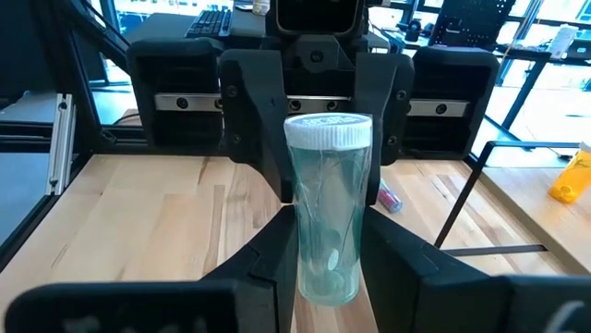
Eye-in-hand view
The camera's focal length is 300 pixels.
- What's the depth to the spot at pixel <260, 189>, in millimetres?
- About 489 mm.
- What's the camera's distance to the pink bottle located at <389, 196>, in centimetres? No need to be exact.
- It's roughly 49 cm from the lens.
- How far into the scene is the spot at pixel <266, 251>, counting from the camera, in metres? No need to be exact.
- 0.07 m.
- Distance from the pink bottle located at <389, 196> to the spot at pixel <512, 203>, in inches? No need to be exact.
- 8 in
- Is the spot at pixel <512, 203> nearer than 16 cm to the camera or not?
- No
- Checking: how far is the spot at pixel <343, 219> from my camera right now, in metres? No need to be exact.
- 0.09 m.
